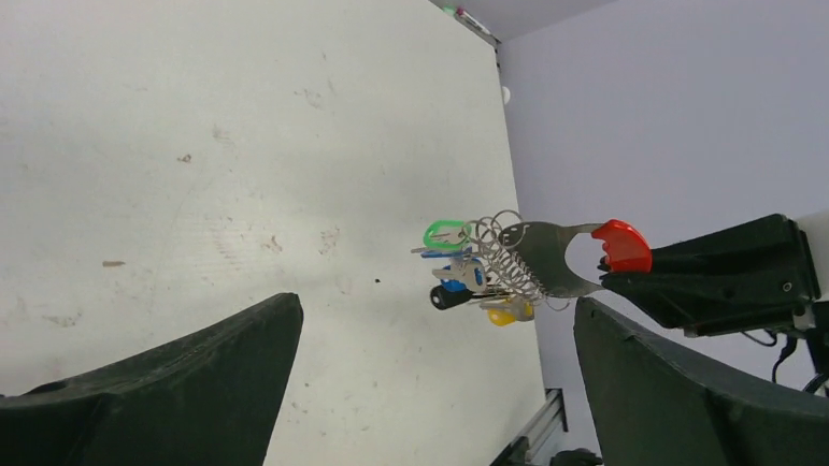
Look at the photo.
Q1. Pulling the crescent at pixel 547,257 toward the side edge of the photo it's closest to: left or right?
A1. Right.

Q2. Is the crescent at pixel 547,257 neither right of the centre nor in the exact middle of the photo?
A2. No.

